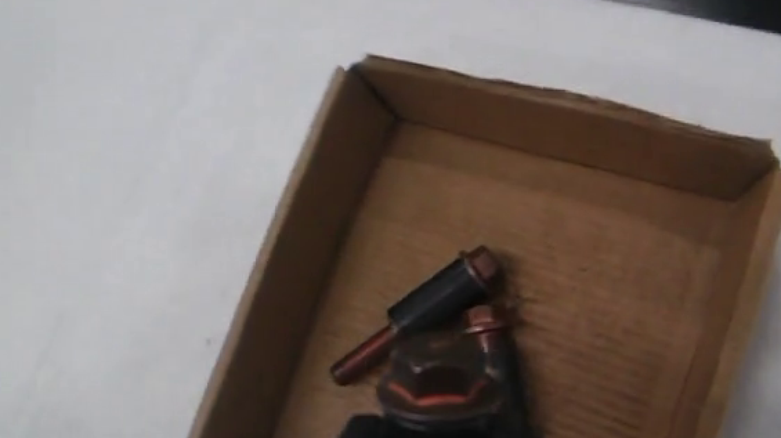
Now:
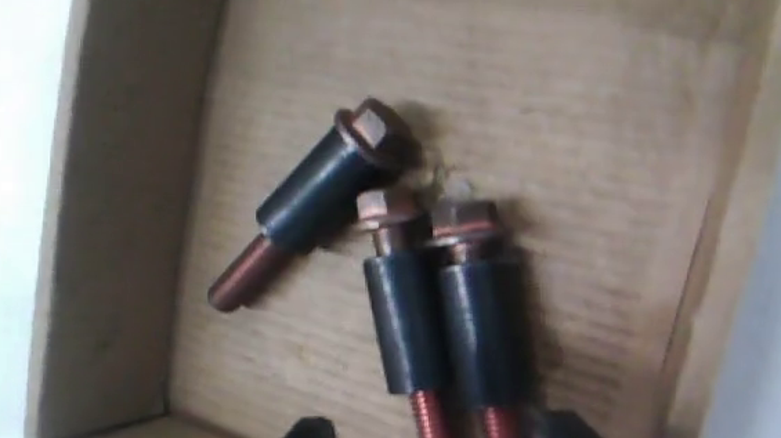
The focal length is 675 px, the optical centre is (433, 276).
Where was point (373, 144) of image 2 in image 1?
[486, 276]
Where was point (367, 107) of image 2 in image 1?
[483, 250]
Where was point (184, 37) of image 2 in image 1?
[346, 185]
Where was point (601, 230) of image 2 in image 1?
[627, 354]
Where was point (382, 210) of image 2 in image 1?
[489, 319]
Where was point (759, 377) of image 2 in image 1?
out of view
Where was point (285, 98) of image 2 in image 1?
[408, 235]
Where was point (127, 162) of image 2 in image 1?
[296, 262]
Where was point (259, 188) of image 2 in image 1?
[377, 295]
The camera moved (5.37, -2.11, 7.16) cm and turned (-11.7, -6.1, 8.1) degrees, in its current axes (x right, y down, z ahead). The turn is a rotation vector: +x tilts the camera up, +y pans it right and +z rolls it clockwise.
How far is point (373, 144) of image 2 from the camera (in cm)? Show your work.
Match in image 1: (486, 276)
Lens distortion: small
With the camera's turn undone = (486, 276) rotated by (11.7, 6.1, -8.1) degrees = (551, 122)
Shift in x = 551 - 373 = 178 px
Pixels from centre = 551 - 433 = 118 px
Depth = (focal length * move right - pixels from centre * move ahead) / shift = (675 * 5.37 - 118 * 7.16) / 178 = (3624.75 - 844.88) / 178 = 2779.87 / 178 = 15.6 cm
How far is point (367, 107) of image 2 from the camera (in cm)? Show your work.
Match in image 1: (483, 250)
Lens distortion: small
With the camera's turn undone = (483, 250) rotated by (11.7, 6.1, -8.1) degrees = (544, 95)
Shift in x = 544 - 367 = 177 px
Pixels from centre = 544 - 433 = 111 px
Depth = (focal length * move right - pixels from centre * move ahead) / shift = (675 * 5.37 - 111 * 7.16) / 177 = (3624.75 - 794.76) / 177 = 2829.99 / 177 = 16.0 cm
